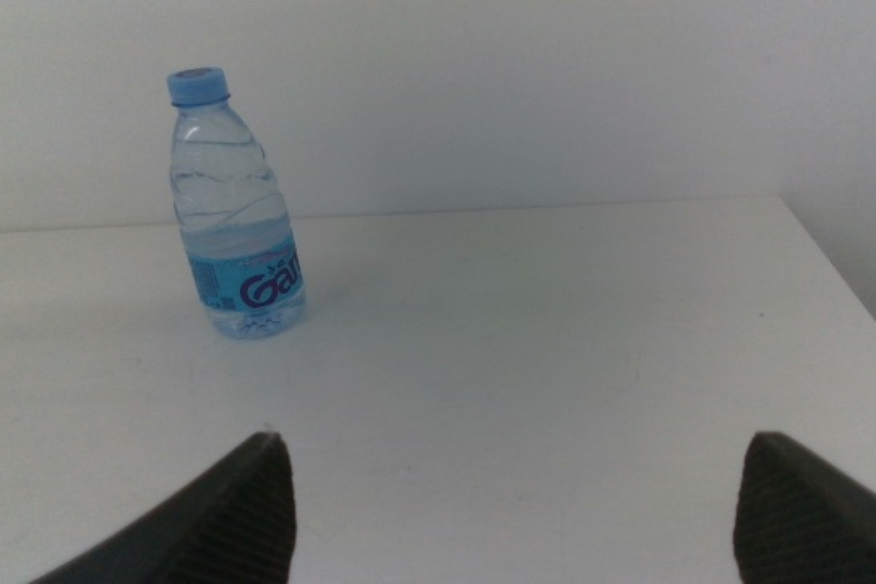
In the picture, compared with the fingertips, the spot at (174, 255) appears higher.
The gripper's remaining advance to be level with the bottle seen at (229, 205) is 33cm.
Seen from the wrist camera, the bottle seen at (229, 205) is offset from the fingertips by 16cm left.
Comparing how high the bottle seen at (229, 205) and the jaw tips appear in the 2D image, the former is higher.
